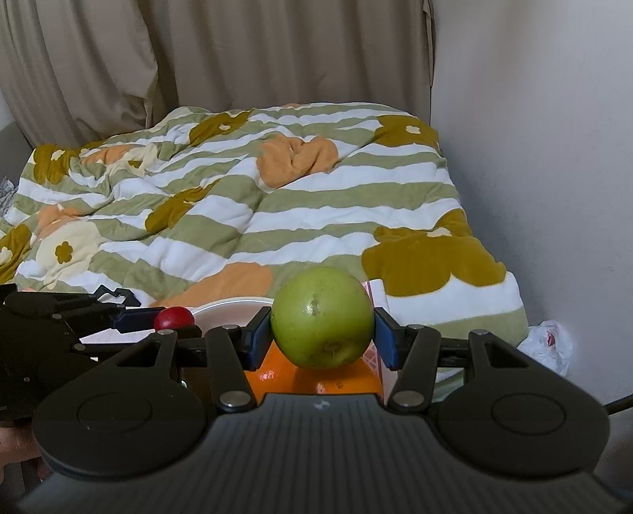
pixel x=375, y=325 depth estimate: 126 millimeters.
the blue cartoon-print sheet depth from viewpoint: Not in this picture.
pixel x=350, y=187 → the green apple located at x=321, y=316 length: 609 millimeters.
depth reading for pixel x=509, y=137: 599 millimeters.
